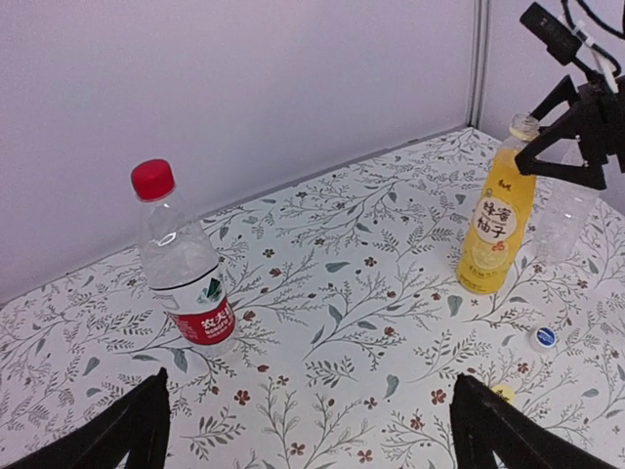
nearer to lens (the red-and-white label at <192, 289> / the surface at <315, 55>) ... the red-and-white label at <192, 289>
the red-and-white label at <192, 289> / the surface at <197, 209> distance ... 32 cm
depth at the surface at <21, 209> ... 40 cm
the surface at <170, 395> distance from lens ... 31 cm
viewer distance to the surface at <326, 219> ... 51 cm
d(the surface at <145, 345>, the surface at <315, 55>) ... 51 cm
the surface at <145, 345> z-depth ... 36 cm
